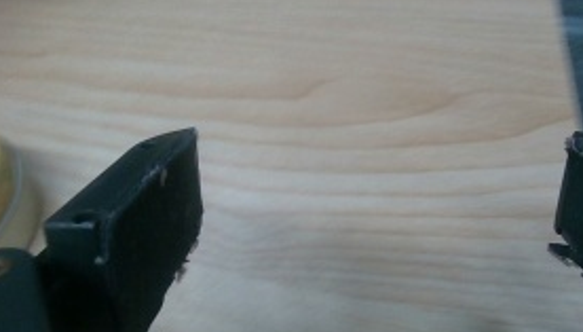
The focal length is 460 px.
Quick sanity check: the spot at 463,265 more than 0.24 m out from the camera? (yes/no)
no
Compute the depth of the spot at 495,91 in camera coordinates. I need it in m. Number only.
0.168
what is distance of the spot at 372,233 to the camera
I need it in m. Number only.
0.137
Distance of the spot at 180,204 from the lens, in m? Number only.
0.088
